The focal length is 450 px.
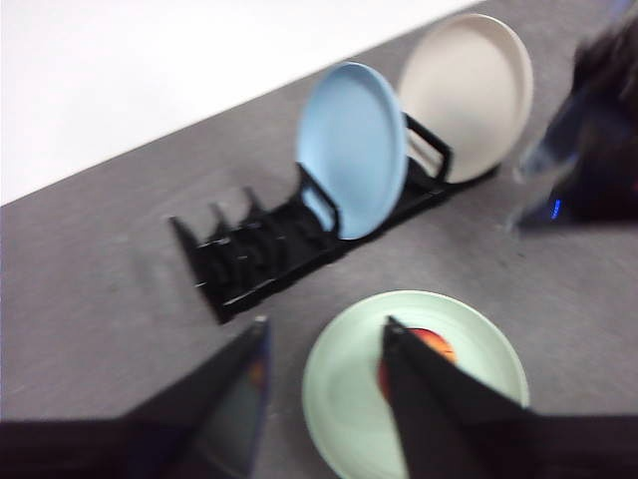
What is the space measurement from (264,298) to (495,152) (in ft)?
1.052

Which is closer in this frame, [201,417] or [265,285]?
[201,417]

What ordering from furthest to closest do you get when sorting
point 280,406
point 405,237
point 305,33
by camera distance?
point 305,33, point 405,237, point 280,406

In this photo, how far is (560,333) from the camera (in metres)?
0.456

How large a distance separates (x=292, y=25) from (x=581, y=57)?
0.565 m

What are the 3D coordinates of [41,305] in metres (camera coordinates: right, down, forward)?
(-0.367, 0.084, 0.585)

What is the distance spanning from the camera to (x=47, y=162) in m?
0.724

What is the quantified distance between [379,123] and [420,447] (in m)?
0.439

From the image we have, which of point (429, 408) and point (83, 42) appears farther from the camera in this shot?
point (83, 42)

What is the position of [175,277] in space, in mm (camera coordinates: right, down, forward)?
(-193, 48, 582)

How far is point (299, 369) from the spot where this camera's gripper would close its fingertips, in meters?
0.361

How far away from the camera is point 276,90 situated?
0.834 m

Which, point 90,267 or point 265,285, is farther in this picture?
point 90,267

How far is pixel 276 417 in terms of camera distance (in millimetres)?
447

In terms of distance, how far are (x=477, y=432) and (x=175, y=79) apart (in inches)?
30.60

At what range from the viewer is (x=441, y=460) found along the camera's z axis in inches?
3.32

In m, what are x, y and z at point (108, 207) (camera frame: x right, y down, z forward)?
(-0.332, -0.050, 0.693)

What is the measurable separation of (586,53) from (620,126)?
67 millimetres

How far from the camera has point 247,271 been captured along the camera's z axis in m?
0.541

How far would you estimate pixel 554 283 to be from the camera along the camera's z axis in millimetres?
493

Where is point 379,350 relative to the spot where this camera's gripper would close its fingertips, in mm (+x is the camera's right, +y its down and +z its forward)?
(54, 87, 335)

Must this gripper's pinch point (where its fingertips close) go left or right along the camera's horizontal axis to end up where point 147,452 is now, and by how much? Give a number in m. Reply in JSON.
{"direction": "left", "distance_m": 0.023}

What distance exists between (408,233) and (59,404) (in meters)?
0.441

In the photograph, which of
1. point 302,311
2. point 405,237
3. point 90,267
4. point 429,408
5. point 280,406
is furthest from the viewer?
point 90,267

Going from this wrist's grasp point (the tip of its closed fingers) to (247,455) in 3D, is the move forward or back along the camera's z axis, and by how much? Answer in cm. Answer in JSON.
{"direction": "back", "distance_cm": 2.8}

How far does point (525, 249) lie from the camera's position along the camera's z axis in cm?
52.7

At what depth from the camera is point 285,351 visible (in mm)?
491
